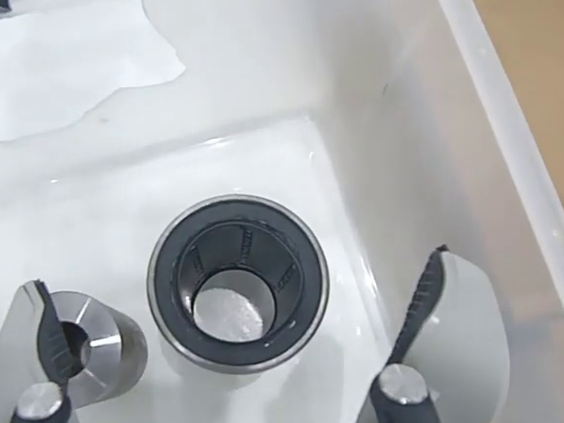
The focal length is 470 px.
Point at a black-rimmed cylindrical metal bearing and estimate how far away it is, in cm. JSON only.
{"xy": [303, 275], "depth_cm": 13.2}
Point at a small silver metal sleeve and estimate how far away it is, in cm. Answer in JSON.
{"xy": [110, 354], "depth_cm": 14.6}
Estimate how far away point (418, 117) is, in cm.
14.5
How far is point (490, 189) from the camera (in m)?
0.120
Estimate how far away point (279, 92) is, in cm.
19.6
